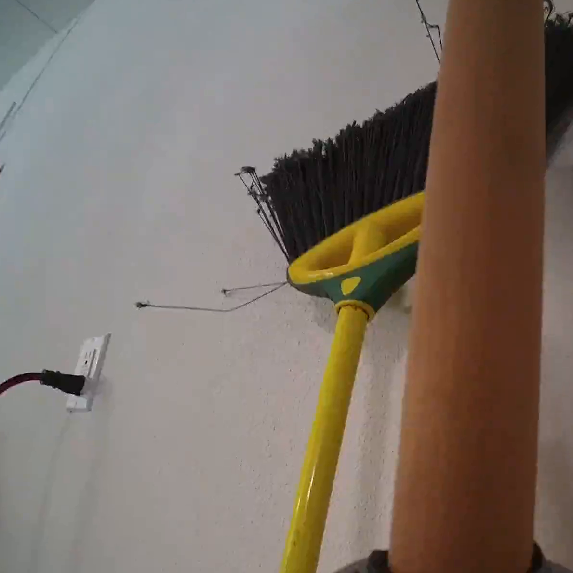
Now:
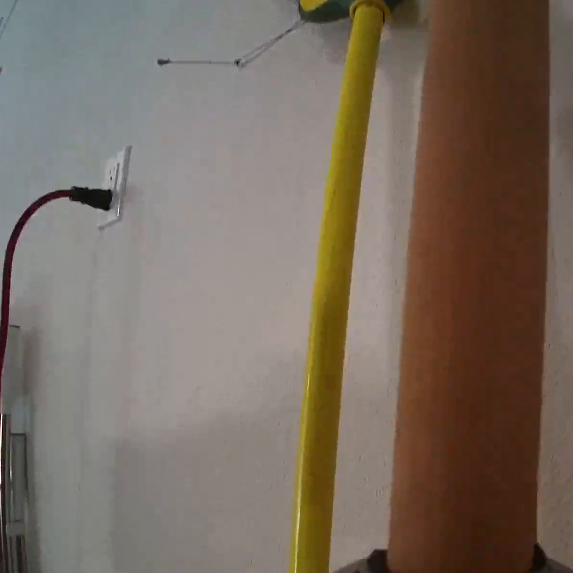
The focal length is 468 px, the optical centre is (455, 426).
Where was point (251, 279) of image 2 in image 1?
[213, 527]
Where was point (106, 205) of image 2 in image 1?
[77, 391]
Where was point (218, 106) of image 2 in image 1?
[201, 330]
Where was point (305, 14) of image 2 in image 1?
[293, 284]
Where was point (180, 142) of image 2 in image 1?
[160, 353]
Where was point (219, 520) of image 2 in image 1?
out of view
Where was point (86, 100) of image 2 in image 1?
[74, 258]
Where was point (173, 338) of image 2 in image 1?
[127, 558]
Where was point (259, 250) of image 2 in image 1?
[224, 500]
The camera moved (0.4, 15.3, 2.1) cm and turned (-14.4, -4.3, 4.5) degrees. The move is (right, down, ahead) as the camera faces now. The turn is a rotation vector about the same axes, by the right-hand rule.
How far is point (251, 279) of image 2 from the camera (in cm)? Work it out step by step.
In image 1: (213, 527)
Lens distortion: too large to triangulate
Depth ≈ 46.9 cm
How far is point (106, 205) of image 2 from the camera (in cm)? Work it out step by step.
In image 1: (77, 391)
Lens distortion: too large to triangulate
Depth ≈ 58.9 cm
